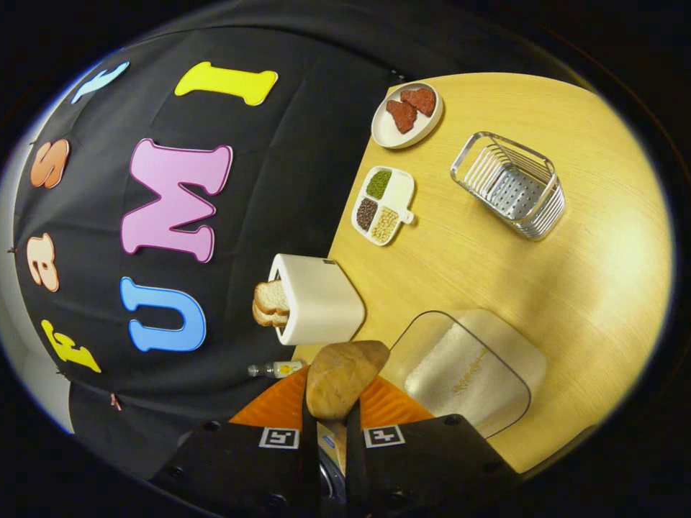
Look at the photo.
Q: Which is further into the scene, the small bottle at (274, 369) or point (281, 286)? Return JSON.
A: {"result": "small bottle at (274, 369)"}
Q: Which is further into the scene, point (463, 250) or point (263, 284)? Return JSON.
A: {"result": "point (263, 284)"}
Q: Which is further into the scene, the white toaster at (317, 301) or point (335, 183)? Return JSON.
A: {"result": "point (335, 183)"}
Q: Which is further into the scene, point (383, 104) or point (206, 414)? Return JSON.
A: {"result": "point (206, 414)"}
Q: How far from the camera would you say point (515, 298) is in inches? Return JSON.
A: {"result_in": 8.8}
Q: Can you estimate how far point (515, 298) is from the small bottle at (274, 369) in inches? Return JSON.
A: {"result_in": 26.7}
